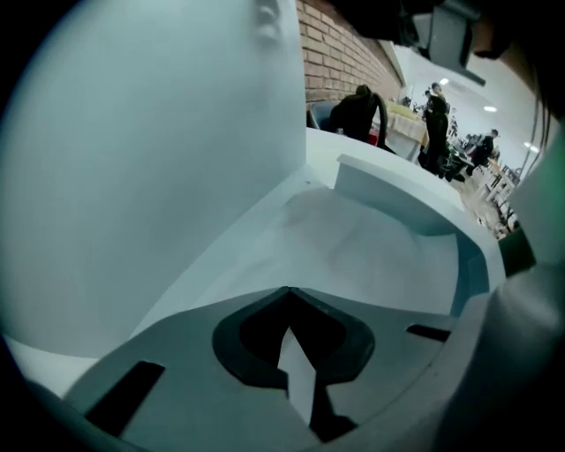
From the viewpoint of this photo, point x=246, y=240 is 145mm away.
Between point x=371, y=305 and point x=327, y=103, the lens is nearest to point x=371, y=305.
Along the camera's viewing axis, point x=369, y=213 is 157mm out.
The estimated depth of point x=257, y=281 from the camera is 118mm.
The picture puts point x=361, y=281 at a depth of 111mm.
